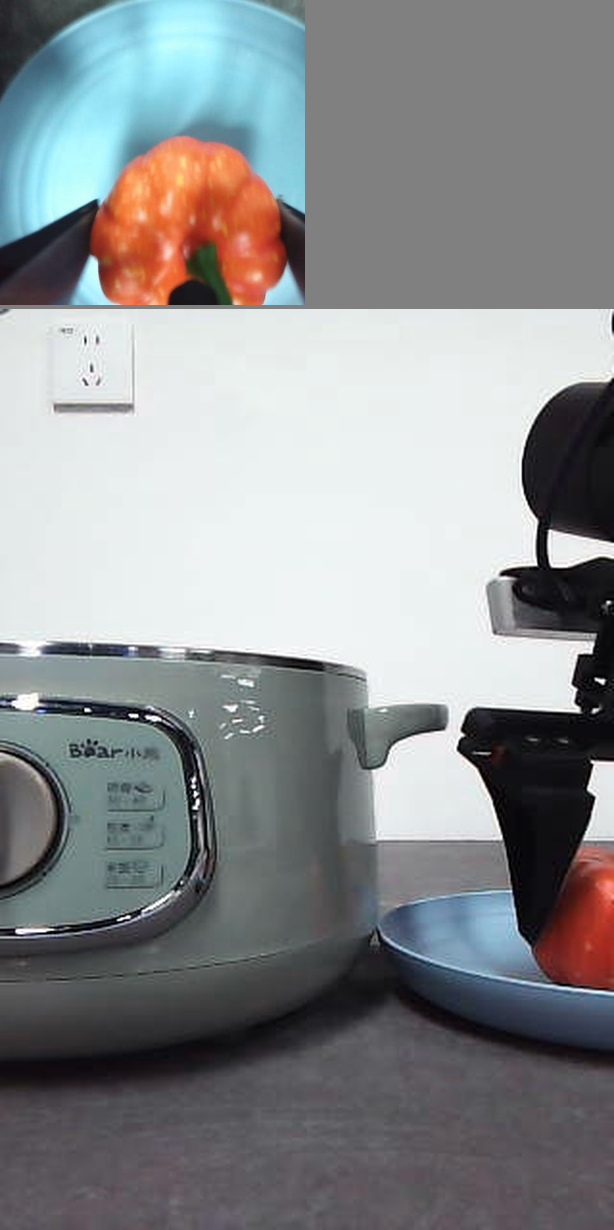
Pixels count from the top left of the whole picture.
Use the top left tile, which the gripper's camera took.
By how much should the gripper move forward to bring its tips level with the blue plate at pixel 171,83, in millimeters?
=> 45
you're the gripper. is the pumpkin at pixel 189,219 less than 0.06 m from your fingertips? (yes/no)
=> Yes.
